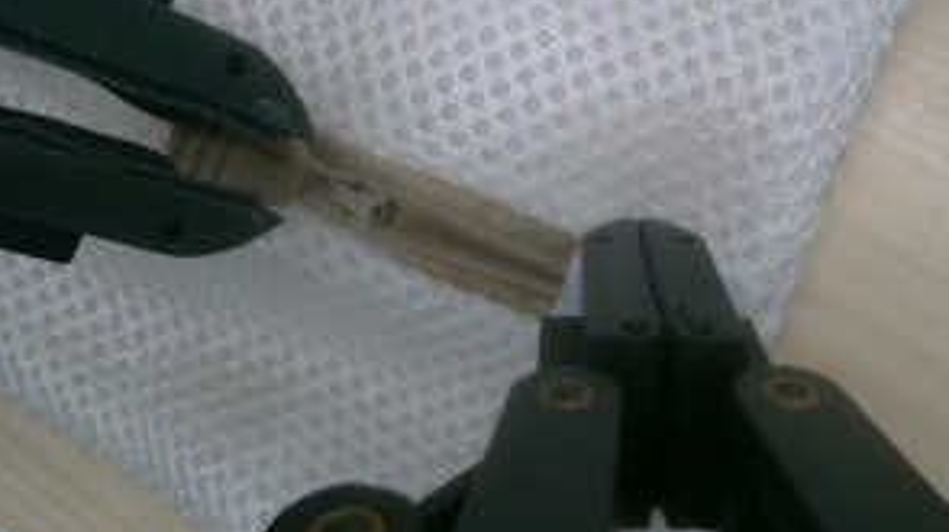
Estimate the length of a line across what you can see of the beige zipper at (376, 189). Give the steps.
Actual span ≈ 1.2 cm
Edges: (359, 232), (387, 163)
Apparent span = √((387 - 359)² + (232 - 163)²) = 74 px
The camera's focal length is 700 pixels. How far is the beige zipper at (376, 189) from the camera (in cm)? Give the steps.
Distance = focal length × actual span / apparent span = 700 × 1.2 / 74 = 11.4 cm
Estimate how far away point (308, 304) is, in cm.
12.1
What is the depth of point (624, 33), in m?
0.113
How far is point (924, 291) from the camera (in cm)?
11.0
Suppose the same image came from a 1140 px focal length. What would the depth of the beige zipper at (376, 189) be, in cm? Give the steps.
Distance = focal length × actual span / apparent span = 1140 × 1.2 / 74 = 18.5 cm
